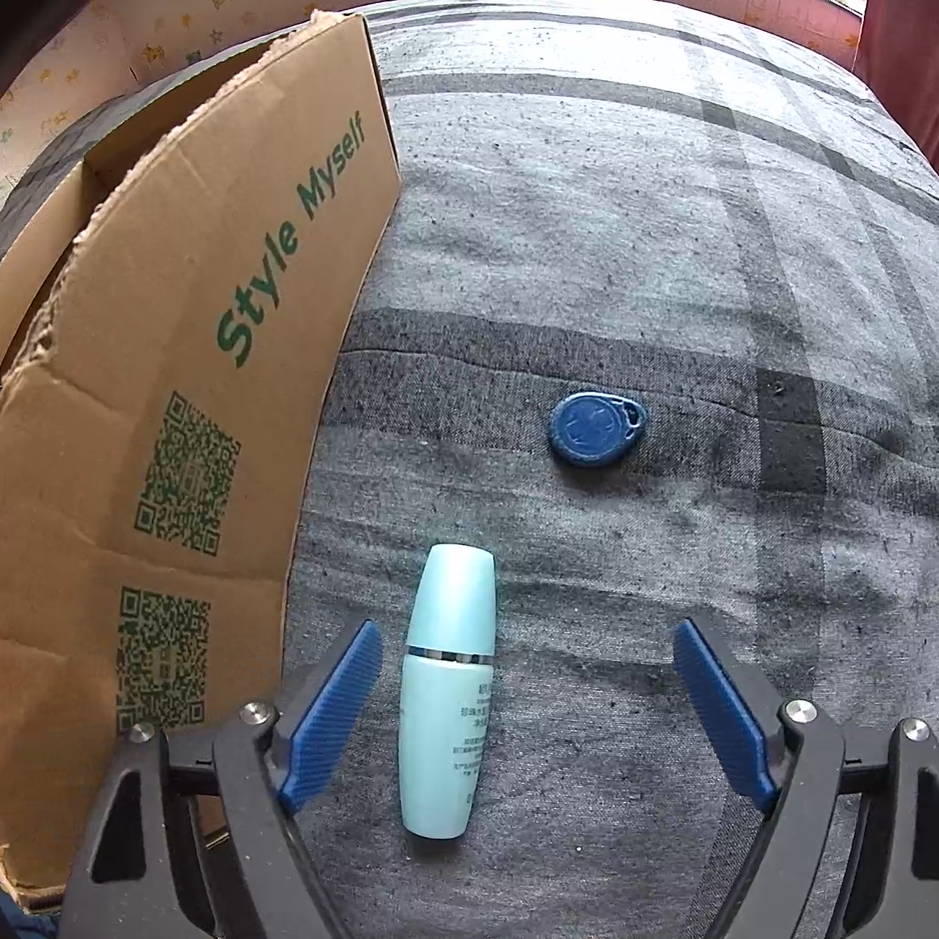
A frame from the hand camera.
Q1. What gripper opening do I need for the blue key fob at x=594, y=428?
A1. 3.2 centimetres

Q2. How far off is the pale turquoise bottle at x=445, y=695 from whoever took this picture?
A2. 10.8 centimetres

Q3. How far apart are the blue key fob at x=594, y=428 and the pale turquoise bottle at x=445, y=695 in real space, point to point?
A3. 9.5 centimetres

